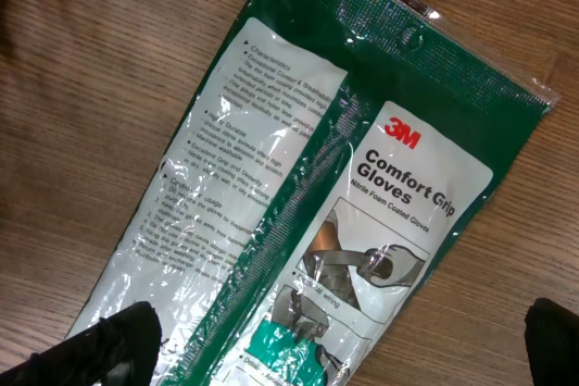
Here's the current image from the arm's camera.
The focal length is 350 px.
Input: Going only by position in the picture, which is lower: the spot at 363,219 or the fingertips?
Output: In the picture, the fingertips appear lower than the spot at 363,219.
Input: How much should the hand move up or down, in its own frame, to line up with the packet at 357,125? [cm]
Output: Go 3.2 cm up.
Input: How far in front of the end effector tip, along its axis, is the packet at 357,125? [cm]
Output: 8.1 cm from the fingertips.
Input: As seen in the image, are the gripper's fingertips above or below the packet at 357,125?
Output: In the image, the gripper's fingertips are below the packet at 357,125.
